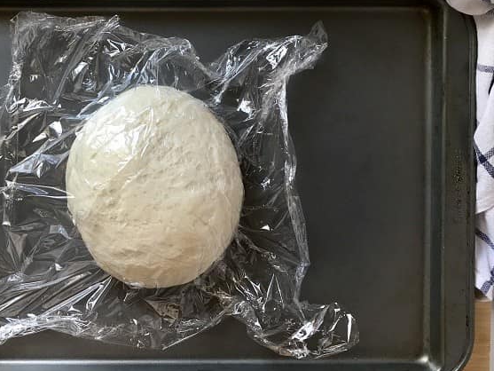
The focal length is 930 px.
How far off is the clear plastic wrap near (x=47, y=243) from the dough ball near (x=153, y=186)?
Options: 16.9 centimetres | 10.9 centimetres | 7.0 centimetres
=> 10.9 centimetres
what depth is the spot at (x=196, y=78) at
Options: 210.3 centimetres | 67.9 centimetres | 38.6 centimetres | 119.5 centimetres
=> 67.9 centimetres
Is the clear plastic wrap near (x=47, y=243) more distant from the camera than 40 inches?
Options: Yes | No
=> No
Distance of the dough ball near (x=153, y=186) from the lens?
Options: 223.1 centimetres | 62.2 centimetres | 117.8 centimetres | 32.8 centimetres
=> 62.2 centimetres
